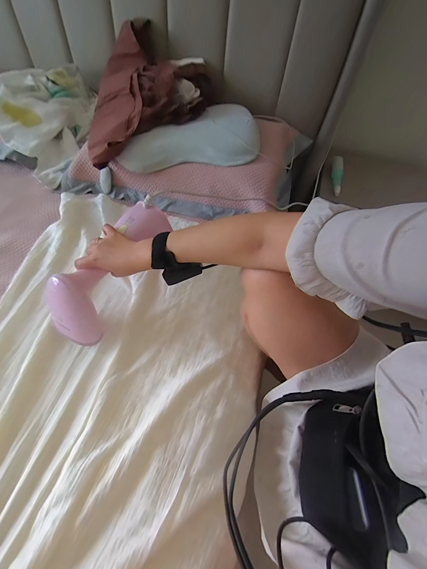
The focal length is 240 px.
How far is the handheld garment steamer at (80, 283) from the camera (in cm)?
45.3
